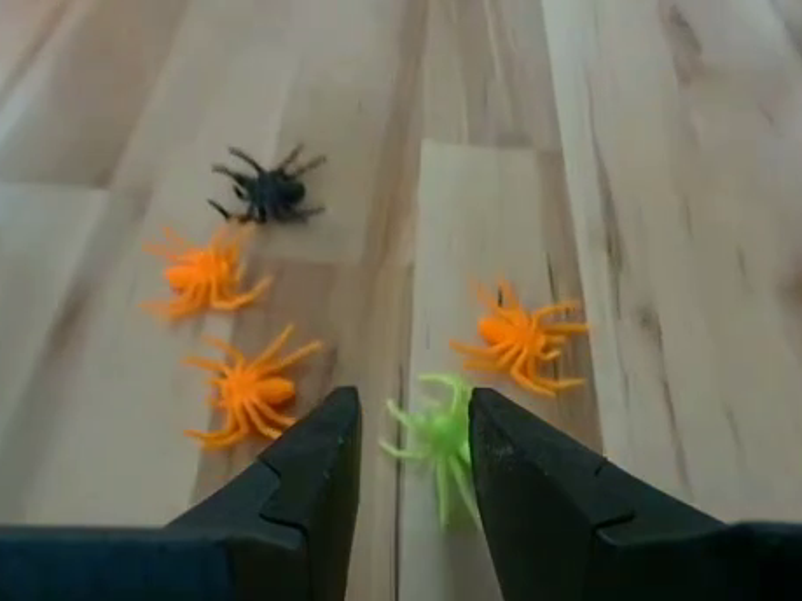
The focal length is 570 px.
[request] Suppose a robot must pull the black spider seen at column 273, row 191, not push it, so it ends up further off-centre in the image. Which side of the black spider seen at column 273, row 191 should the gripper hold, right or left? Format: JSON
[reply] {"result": "left"}
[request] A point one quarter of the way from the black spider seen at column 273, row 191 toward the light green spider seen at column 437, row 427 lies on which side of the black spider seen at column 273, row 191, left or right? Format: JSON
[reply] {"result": "right"}
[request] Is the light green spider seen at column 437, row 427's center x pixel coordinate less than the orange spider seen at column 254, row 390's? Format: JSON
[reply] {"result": "no"}
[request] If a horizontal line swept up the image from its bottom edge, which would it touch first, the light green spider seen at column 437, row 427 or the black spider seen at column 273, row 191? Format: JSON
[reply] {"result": "the light green spider"}
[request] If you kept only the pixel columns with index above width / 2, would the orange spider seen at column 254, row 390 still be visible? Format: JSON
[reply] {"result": "no"}
